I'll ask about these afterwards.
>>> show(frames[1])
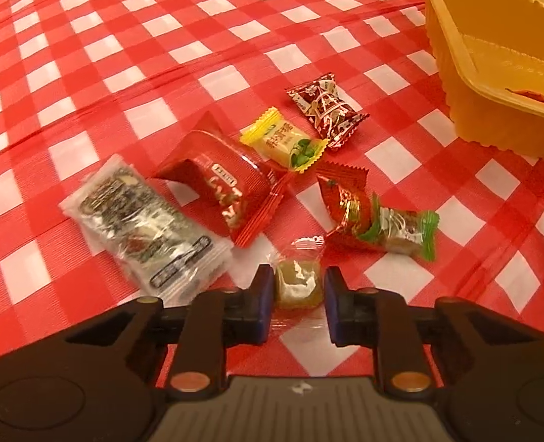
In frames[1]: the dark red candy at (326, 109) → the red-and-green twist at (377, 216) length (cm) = 8
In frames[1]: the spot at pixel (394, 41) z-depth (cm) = 30
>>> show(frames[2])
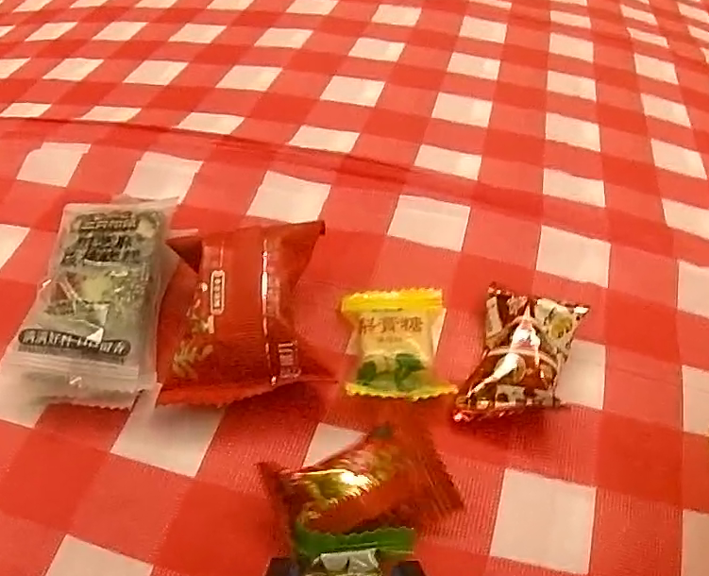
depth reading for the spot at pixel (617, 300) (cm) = 25
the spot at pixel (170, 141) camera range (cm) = 31
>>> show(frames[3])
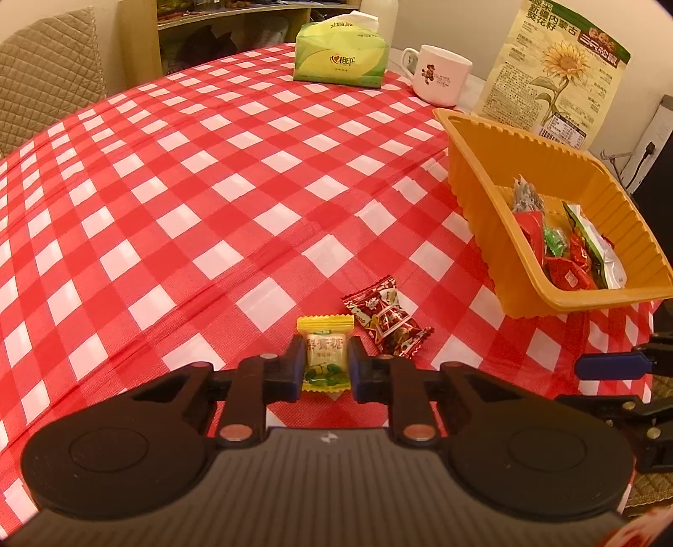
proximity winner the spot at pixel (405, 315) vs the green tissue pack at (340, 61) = spot at pixel (405, 315)
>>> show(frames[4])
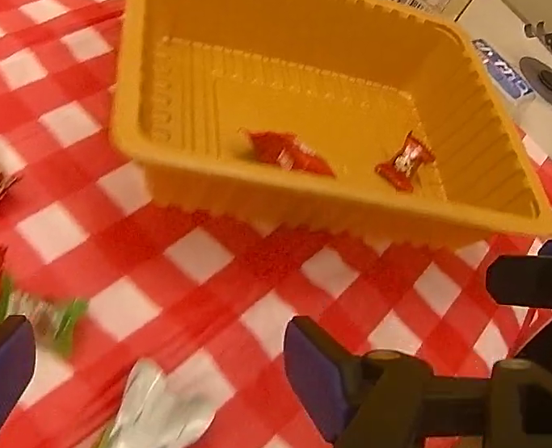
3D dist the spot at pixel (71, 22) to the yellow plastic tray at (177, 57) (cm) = 8
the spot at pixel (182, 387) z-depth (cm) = 28
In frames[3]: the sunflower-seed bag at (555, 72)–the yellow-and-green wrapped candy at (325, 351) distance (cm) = 51
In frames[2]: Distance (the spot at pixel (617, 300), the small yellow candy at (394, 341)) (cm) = 9
